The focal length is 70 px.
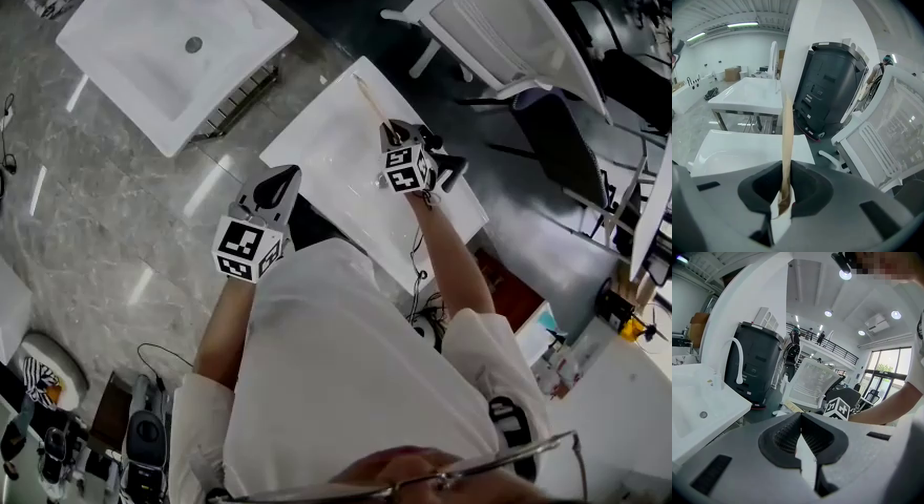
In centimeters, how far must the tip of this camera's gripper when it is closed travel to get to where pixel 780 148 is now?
14.5

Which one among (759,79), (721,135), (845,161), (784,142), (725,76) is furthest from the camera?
(725,76)

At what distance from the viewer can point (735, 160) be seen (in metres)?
0.163

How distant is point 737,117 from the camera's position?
1.067 m

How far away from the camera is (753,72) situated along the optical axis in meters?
3.033

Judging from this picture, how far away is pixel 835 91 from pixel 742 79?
3.255 ft

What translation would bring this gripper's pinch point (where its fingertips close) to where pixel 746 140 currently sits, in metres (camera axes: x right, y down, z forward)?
(-0.152, -0.001, 0.111)

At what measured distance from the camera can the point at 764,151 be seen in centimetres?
21.7

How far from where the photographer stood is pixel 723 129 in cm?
40.9

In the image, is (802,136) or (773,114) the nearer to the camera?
(802,136)

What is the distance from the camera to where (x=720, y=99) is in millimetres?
305

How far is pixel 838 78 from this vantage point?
531 millimetres

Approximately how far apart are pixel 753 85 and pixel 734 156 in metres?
0.700

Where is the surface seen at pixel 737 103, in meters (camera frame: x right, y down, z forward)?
(-0.316, -0.122, 0.304)

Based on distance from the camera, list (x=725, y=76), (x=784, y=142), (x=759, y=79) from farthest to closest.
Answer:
(x=725, y=76) → (x=759, y=79) → (x=784, y=142)

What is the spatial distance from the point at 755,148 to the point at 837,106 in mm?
760

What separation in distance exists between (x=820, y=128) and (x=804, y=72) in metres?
0.702

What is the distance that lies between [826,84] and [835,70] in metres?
0.142

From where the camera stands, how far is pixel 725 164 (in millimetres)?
142

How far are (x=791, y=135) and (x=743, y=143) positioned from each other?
0.660ft

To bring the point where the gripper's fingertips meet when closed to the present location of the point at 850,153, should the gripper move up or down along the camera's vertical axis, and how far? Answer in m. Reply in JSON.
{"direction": "down", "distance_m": 0.100}

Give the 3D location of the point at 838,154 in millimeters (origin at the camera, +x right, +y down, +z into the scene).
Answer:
(531, 368, 892)

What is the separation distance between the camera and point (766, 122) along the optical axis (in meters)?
1.054

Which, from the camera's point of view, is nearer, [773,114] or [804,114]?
[773,114]

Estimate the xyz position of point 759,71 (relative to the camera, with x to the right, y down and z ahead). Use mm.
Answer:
(-725, -1081, 1138)

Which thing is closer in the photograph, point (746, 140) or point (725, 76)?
point (746, 140)

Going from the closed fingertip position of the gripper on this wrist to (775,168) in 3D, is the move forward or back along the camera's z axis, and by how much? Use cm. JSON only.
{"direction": "back", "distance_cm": 2.8}
